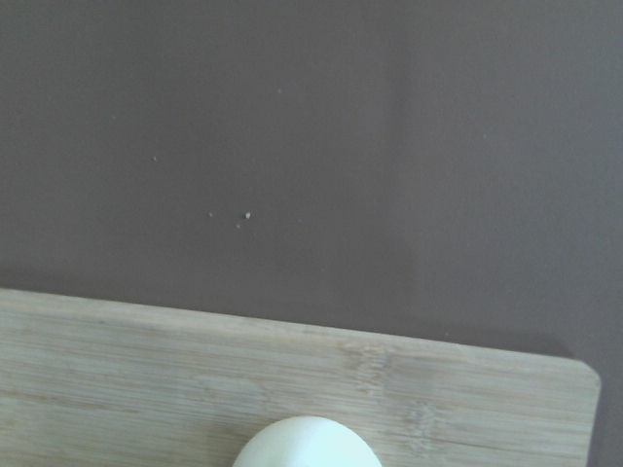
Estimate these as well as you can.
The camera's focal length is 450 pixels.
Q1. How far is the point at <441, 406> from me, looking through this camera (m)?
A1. 0.173 meters.

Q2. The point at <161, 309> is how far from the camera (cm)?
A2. 18.4 centimeters.

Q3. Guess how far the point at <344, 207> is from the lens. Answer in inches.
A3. 7.3 inches.

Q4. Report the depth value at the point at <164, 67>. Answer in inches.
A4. 7.2 inches.

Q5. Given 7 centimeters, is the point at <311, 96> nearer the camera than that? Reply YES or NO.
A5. NO.

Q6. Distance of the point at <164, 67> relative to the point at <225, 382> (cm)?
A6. 12.9 centimeters.

